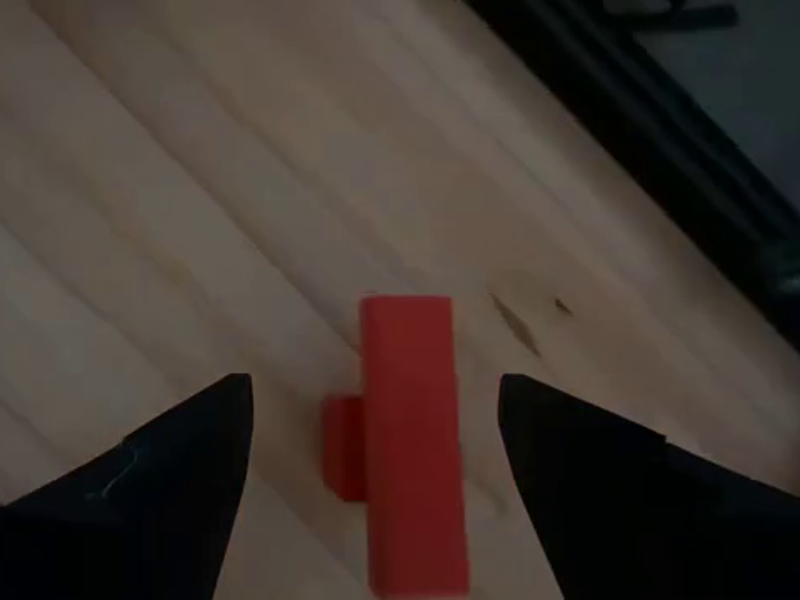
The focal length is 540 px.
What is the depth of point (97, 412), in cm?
16.5
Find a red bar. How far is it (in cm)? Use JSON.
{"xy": [410, 437], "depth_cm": 13.5}
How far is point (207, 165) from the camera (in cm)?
18.4
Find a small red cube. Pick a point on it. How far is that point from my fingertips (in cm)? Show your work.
Where the fingertips would meet: at (380, 393), depth ≈ 10.9 cm
Small red cube: at (340, 449), depth ≈ 15.3 cm
Ahead = object depth - fingertip depth = 15.3 - 10.9 = 4.4 cm
Right of the fingertips ≈ -0.7 cm
Down from the fingertips ≈ 2.3 cm
Straight-line distance = √(ahead² + right² + down²) = √(4.4² + (-0.7)² + 2.3²) = 5.0 cm
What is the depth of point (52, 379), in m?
0.16
